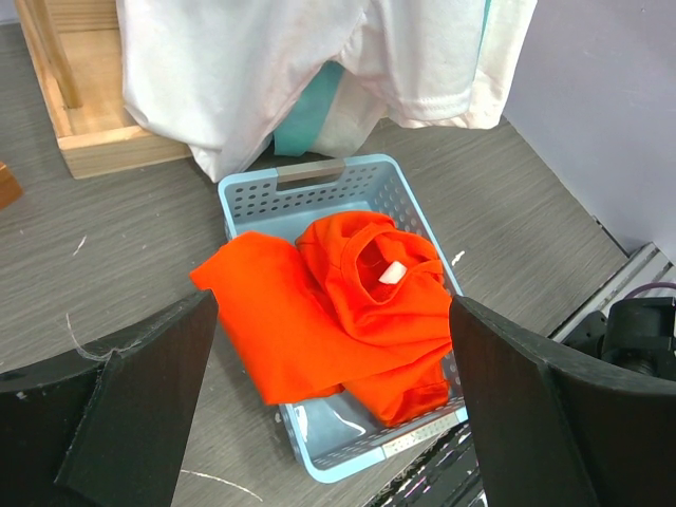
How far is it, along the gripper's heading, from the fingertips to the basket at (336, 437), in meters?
about 0.039m

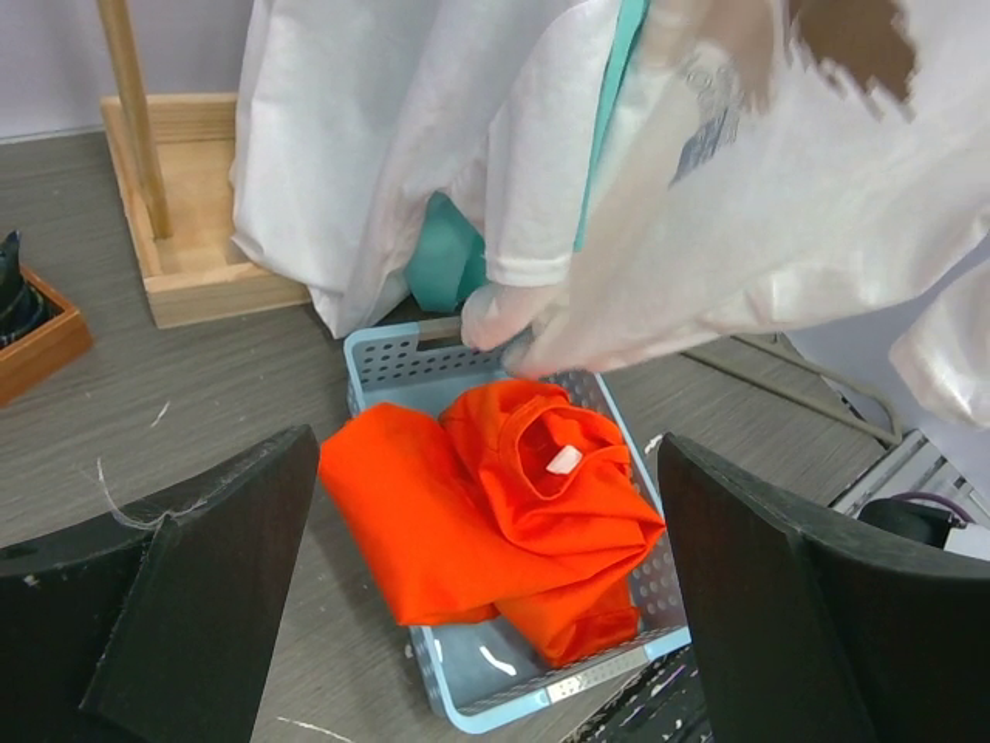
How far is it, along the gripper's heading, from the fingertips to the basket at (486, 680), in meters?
about 0.028m

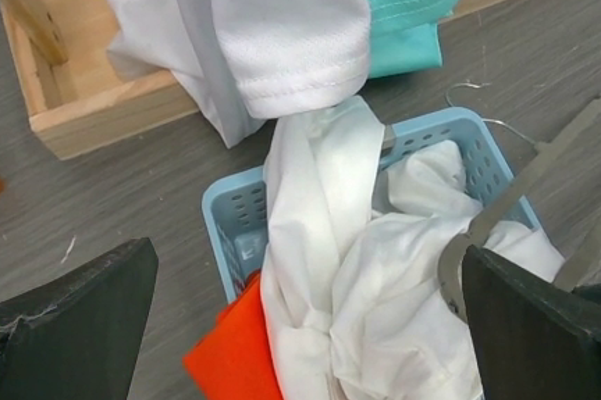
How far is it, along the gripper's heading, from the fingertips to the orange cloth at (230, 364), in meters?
about 0.035m

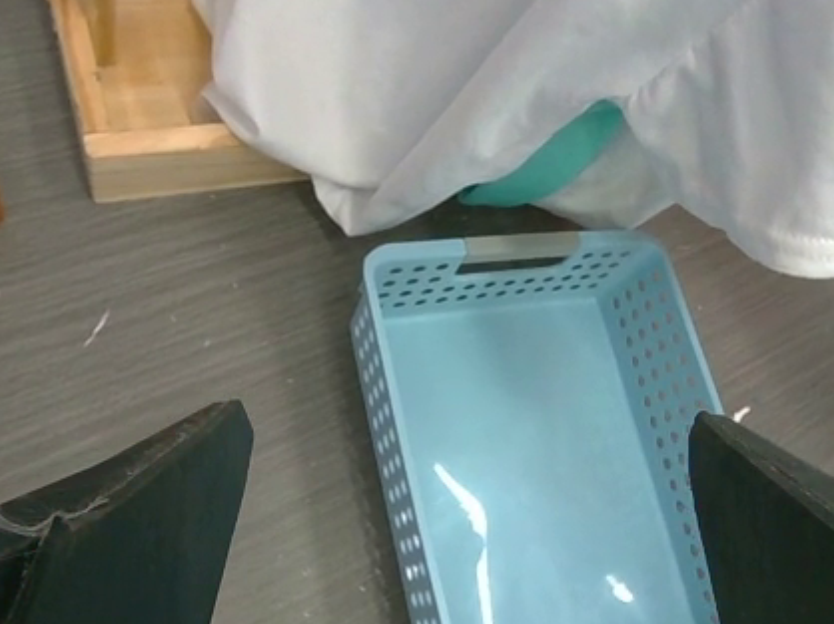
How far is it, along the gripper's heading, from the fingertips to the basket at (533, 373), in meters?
about 0.240m

